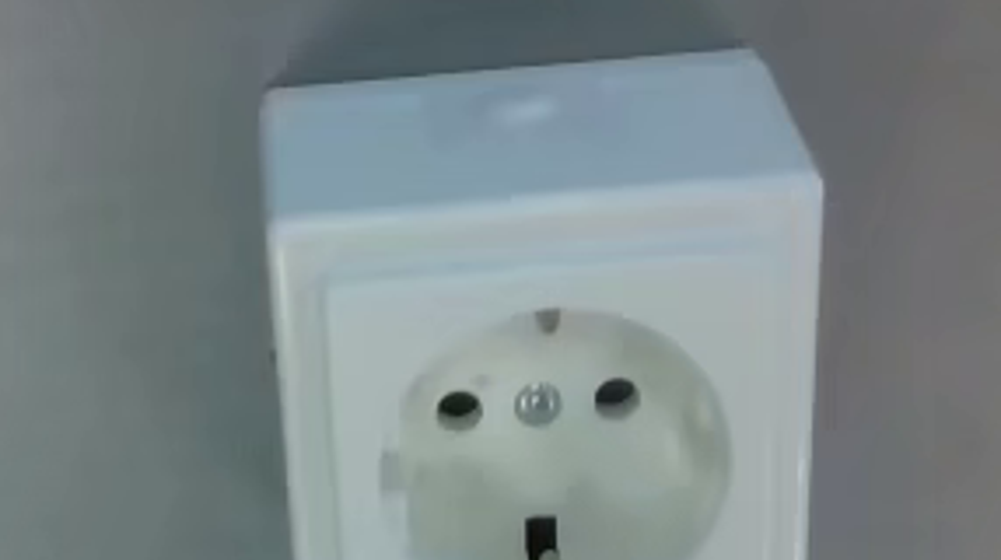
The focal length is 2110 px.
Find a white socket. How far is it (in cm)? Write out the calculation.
Pixel: (547, 271)
Edges: (283, 388), (813, 348)
Apparent size = √((813 - 283)² + (388 - 348)²) = 532 px
Real size ≈ 6.0 cm
Depth = focal length × real size / apparent size = 2110 × 6.0 / 532 = 23.8 cm
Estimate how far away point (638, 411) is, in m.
0.257
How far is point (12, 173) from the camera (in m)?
0.278
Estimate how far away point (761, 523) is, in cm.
24.7
